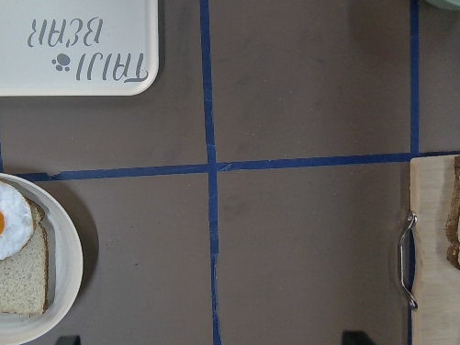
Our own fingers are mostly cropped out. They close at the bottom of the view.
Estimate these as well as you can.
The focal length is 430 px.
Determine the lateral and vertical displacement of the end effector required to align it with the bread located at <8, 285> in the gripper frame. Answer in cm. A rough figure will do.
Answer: It's 21 centimetres to the left and 9 centimetres down.
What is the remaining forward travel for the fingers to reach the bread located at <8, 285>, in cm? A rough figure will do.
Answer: Close to 32 centimetres.
